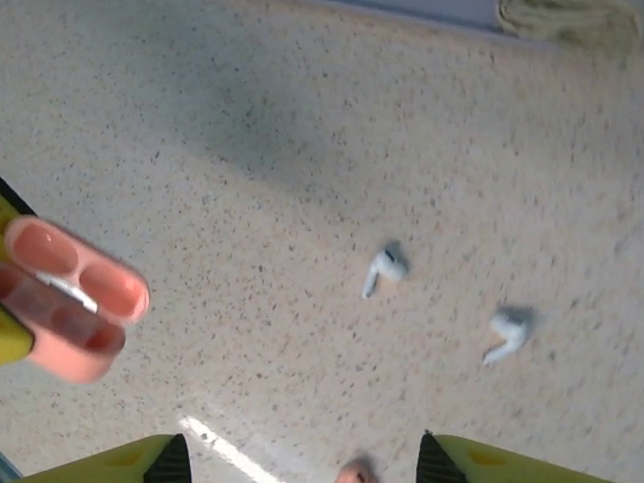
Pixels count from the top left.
1. Determine the left-right offset of the pink case @ (78, 344) from the fingertips. [m]
Left: 0.084 m.
2. distance from fingertips to the earbud @ (386, 265), in m?
Roughly 0.207 m.
3. What's the approach distance from the fingertips to the pink case @ (78, 344), in m?
Roughly 0.081 m.
